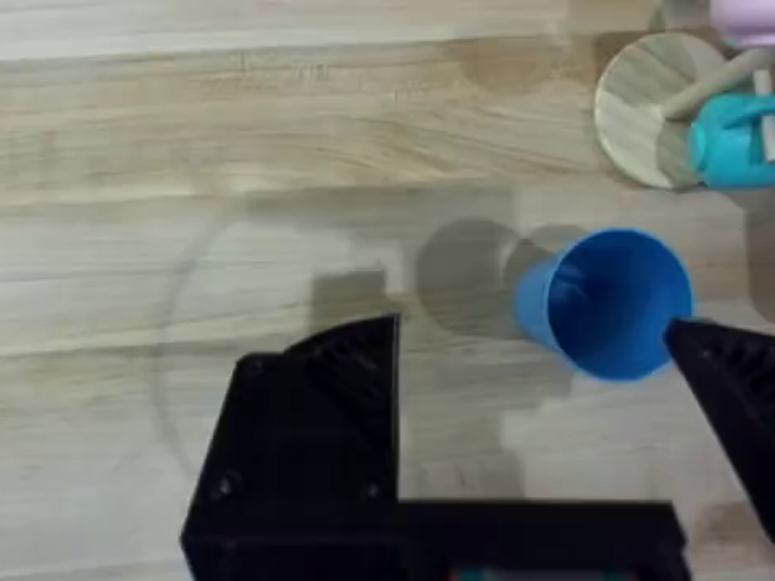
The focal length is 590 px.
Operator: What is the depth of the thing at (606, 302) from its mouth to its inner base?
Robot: ~0.098 m
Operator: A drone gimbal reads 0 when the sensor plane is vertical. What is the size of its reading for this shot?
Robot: ~88°
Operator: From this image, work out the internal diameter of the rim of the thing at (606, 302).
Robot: ~0.069 m
